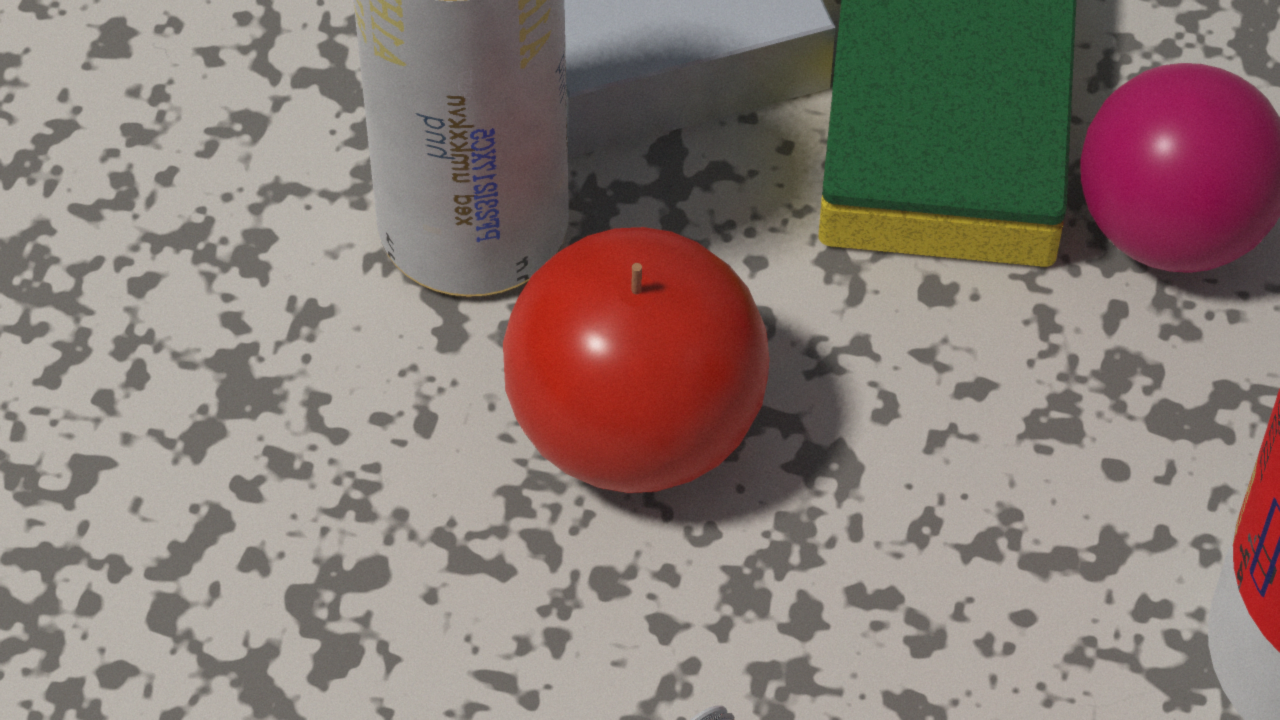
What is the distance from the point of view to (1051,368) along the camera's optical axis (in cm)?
86.4

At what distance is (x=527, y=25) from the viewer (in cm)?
78.5

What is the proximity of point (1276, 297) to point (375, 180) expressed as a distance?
0.816 ft

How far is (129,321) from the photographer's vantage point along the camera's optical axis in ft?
2.857

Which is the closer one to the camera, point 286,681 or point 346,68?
point 286,681

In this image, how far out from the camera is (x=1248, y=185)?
2.762ft

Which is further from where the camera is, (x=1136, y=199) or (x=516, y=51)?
(x=1136, y=199)

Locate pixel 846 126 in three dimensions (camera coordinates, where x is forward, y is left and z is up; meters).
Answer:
(0.876, -0.057, 0.064)

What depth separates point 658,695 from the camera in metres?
0.809

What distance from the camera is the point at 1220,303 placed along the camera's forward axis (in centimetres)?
87.7

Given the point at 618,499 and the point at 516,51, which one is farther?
the point at 618,499

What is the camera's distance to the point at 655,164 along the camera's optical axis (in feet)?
2.957

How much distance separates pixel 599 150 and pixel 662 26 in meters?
0.040

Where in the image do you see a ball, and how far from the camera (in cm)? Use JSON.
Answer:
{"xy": [1184, 167], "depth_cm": 83.9}

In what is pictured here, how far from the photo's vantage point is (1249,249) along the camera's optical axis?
0.861 metres

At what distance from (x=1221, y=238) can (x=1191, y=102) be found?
3.7 centimetres

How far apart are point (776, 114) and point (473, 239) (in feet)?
0.364

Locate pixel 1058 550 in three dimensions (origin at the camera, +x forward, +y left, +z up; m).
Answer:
(0.833, -0.109, -0.050)
